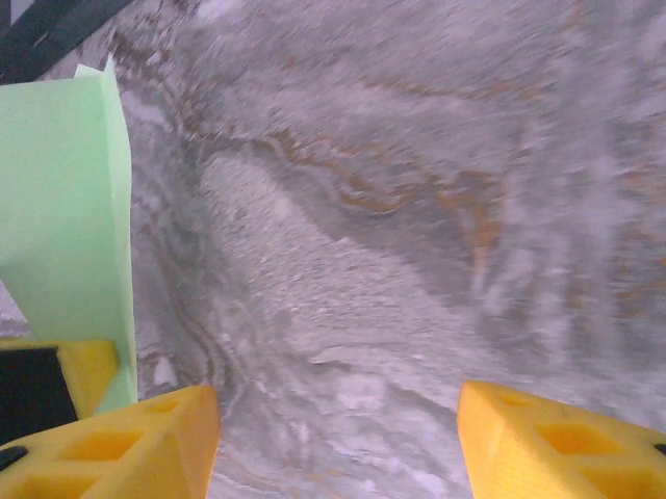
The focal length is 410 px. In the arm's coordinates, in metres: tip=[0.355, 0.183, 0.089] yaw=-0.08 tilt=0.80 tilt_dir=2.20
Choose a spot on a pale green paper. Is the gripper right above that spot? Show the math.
Pale green paper: pixel (70, 238)
Spot straight below the gripper: (445, 364)
Error right in the picture ~ -0.160 m
Error up in the picture ~ 0.056 m
Picture right, in the arm's axes = (cos(yaw), sin(yaw)) = (cos(-0.08), sin(-0.08)) = (0.997, -0.080)
Picture up, in the arm's axes = (-sin(yaw), cos(yaw)) = (0.080, 0.997)
Move = error right * picture right + error up * picture up = -0.160 * (0.997, -0.080) + 0.056 * (0.080, 0.997) = (-0.155, 0.069) m
New position = tip + move = (0.355, 0.183) + (-0.155, 0.069) = (0.200, 0.252) m
Distance to move = sqrt((-0.155)**2 + 0.069**2) = 0.170 m
Lined up (within 0.02 m)? 0.170 >= 0.02, so no
